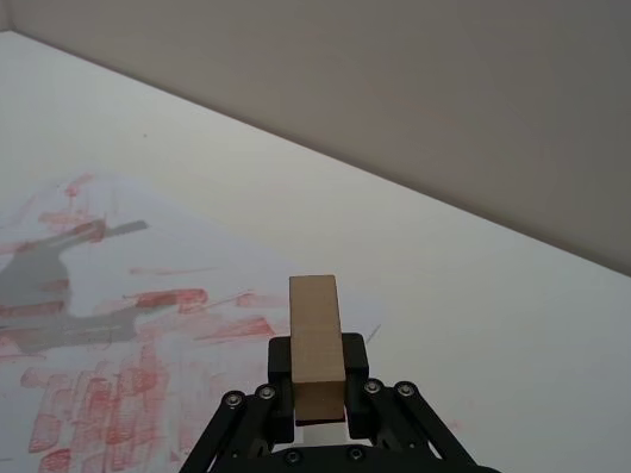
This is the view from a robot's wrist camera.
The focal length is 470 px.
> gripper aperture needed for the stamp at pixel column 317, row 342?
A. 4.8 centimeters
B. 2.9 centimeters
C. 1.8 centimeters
C
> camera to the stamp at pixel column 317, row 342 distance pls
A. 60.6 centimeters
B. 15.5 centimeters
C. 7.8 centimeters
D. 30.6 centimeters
B
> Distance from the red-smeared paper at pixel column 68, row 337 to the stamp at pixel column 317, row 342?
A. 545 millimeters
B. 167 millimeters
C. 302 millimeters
B
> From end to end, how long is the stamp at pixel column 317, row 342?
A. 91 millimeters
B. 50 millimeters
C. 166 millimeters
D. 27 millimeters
B
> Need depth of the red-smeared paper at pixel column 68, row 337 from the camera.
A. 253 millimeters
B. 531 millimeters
A
